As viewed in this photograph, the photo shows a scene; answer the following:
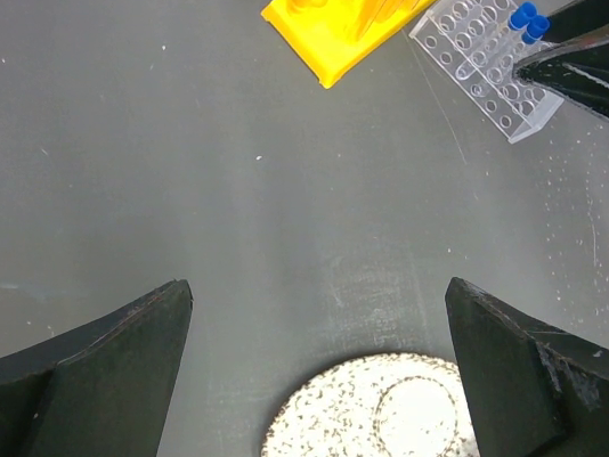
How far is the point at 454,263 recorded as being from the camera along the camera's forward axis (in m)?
0.359

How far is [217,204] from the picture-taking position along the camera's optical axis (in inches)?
12.68

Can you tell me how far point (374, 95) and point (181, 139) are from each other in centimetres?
15.8

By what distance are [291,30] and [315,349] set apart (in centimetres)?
24.2

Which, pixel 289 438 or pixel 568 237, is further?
pixel 568 237

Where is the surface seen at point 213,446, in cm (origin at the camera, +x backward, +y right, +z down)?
(-29.7, -6.1, 14.6)

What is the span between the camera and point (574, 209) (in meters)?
0.395

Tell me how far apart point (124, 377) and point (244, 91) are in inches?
10.85

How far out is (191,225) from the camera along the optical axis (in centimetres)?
31.6

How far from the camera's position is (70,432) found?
0.080 m

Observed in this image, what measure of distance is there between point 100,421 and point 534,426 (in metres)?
0.088

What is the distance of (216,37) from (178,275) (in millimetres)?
182

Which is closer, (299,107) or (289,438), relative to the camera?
(289,438)

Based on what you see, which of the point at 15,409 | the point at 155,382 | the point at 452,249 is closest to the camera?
the point at 15,409

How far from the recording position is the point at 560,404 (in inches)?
3.02

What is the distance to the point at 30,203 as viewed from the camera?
29.4 centimetres

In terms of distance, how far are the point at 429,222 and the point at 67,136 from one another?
27.4cm

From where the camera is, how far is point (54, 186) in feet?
0.981

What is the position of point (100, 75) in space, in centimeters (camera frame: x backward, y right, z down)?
(-31.7, -14.4, -10.8)

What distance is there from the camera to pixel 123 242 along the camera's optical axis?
304 mm

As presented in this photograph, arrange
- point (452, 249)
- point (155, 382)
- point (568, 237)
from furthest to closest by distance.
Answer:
point (568, 237) > point (452, 249) > point (155, 382)

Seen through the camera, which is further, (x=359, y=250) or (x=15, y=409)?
(x=359, y=250)

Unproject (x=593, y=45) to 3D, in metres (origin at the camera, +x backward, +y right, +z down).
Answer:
(-0.260, 0.172, -0.109)
